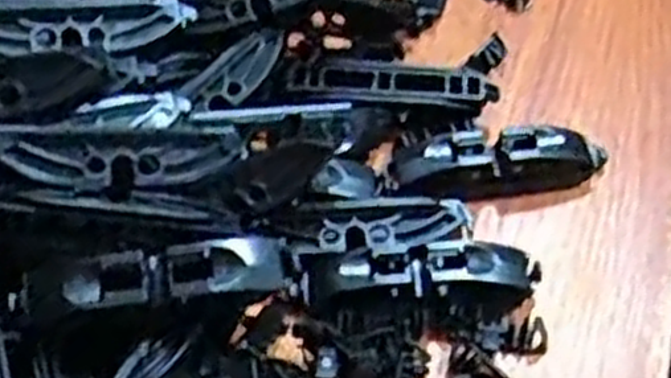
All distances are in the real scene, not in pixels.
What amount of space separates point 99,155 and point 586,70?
0.200m

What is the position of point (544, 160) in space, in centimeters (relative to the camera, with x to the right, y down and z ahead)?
(7.5, -1.0, 34.7)

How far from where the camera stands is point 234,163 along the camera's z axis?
32.6 centimetres

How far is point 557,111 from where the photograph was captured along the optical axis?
0.381 m

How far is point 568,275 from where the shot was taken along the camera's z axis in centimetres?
34.0

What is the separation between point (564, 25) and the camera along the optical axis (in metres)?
0.415

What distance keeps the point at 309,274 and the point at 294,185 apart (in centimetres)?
3.1

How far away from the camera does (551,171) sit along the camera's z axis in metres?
0.351

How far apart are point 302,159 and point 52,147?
0.274 ft

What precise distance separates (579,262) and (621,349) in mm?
35

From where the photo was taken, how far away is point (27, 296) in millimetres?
291

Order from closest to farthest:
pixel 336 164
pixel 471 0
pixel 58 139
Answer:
1. pixel 58 139
2. pixel 336 164
3. pixel 471 0

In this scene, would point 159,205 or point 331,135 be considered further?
point 331,135

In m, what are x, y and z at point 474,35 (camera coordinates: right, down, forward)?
(0.059, -0.066, 0.414)

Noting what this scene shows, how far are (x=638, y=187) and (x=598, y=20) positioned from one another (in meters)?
0.092

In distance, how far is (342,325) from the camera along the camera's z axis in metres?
0.317

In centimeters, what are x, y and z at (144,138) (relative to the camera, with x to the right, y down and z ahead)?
(-6.0, -1.6, 31.6)

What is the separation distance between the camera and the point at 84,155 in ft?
1.007

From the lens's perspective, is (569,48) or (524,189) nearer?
(524,189)

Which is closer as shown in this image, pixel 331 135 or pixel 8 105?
pixel 8 105

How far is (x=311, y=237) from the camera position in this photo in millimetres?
332

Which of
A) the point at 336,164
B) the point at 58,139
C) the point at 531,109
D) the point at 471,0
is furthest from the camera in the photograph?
the point at 471,0
